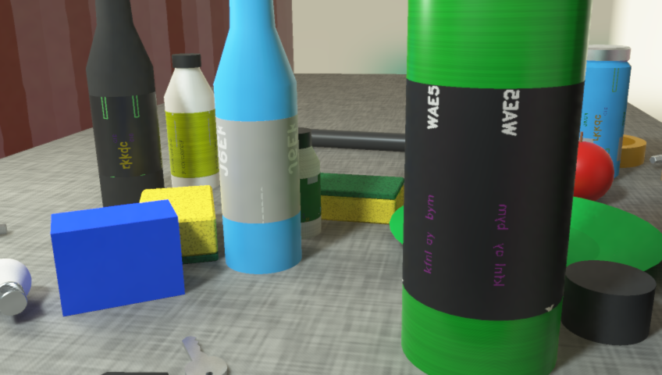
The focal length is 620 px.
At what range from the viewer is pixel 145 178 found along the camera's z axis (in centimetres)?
58.8

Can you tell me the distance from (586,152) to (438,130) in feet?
1.13

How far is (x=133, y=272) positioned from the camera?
414mm

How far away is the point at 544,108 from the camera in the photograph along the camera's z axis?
0.922 ft

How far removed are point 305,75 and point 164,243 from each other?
1381 millimetres

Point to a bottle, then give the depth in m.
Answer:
[191, 125], 0.652 m

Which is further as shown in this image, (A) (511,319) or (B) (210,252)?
(B) (210,252)

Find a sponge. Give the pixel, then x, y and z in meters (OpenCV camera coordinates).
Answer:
(361,198), at (0.027, 0.010, 0.562)

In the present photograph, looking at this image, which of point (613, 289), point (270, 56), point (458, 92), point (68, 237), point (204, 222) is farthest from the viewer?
point (204, 222)

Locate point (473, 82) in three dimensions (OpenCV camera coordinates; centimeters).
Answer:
(6.4, -4.7, 28.0)

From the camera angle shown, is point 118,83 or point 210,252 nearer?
point 210,252

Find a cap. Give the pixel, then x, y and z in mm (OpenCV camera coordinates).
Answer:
(607, 302), at (158, 66, 355)

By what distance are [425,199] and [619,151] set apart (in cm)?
45.2

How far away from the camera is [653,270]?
45.9 centimetres

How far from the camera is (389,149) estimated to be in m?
0.83

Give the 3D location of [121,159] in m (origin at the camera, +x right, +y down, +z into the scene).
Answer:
(-0.194, -0.026, 0.575)

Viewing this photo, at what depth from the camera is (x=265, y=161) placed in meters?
0.44

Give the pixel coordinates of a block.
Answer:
(116, 255)

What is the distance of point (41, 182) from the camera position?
71.6 centimetres

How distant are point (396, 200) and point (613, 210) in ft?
0.62

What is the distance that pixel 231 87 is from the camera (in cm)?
42.7
